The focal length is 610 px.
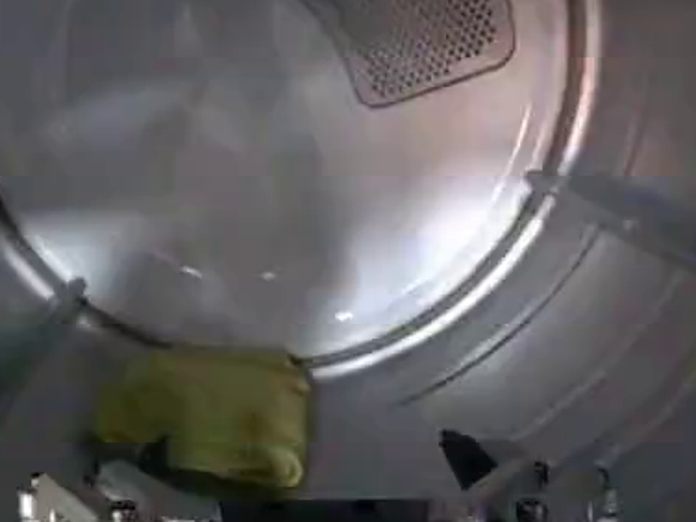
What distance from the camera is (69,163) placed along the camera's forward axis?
0.599m

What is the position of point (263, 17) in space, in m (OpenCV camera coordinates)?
(-0.083, -0.236, 0.584)

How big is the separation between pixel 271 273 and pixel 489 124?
0.271 meters

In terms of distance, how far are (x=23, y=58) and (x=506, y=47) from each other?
1.499 ft

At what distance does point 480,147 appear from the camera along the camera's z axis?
2.051 ft

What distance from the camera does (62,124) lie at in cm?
58.4

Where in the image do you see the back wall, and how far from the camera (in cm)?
[252,115], 62.0 cm

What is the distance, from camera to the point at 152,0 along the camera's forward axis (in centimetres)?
55.5

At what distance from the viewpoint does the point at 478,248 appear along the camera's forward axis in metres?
0.633

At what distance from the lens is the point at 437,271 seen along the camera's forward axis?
644 mm

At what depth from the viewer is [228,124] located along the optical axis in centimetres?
62.0

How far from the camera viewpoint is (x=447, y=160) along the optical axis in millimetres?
631

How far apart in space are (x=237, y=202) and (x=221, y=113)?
9.5cm

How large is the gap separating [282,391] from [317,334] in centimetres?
8.1

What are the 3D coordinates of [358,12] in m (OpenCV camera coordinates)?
(0.008, -0.239, 0.591)
